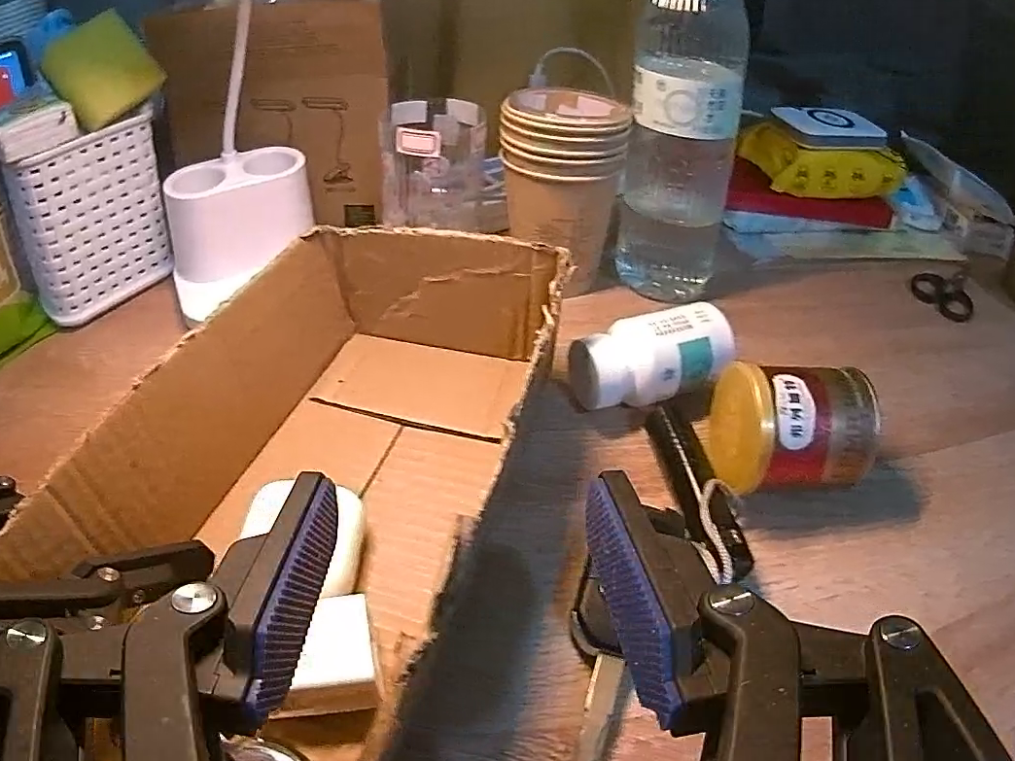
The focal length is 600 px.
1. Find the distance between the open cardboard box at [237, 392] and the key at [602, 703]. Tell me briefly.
Around 0.186 m.
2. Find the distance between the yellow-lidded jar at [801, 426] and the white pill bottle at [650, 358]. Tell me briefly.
Around 0.077 m.
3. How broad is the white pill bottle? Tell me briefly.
0.041 m wide.
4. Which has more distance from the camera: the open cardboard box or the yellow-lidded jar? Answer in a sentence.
I think the open cardboard box.
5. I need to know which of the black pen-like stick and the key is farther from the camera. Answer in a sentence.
The black pen-like stick is further away.
